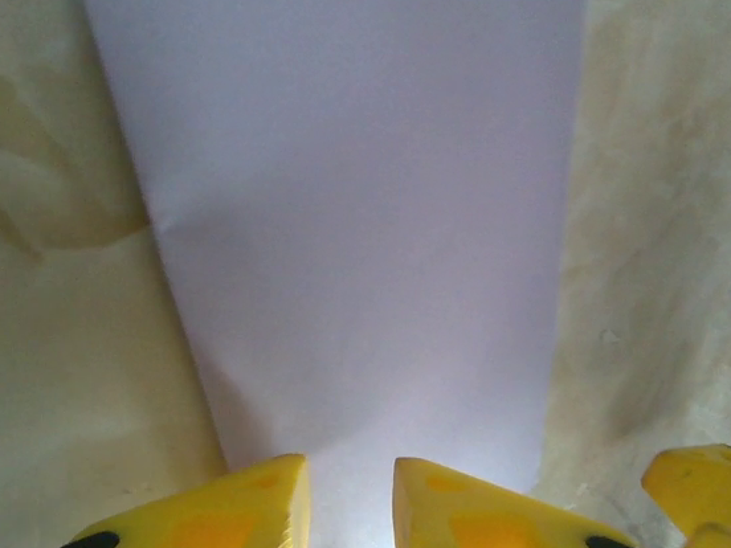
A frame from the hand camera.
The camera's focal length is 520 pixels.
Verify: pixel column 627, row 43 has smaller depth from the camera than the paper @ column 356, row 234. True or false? false
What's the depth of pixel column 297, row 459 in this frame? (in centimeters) approx. 8.5 cm
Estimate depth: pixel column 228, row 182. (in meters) approx. 0.074 m
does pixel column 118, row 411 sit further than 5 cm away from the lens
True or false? true
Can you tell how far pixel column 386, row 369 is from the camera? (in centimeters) approx. 10.9 cm
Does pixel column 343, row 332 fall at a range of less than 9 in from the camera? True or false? true
